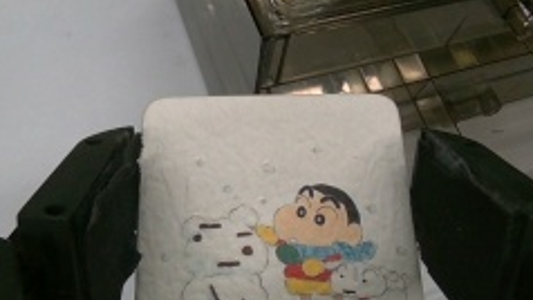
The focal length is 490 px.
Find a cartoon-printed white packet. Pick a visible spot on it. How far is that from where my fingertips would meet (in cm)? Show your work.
Where the fingertips would meet: at (285, 193), depth ≈ 11.4 cm
Cartoon-printed white packet: at (278, 285), depth ≈ 8.6 cm
Ahead = object depth - fingertip depth = 8.6 - 11.4 = -2.8 cm
Right of the fingertips ≈ -0.3 cm
Down from the fingertips ≈ 1.5 cm
Distance = √(ahead² + right² + down²) = √((-2.8)² + (-0.3)² + 1.5²) = 3.2 cm
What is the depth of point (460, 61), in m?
0.205
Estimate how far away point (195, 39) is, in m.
0.250
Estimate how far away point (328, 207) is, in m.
0.091
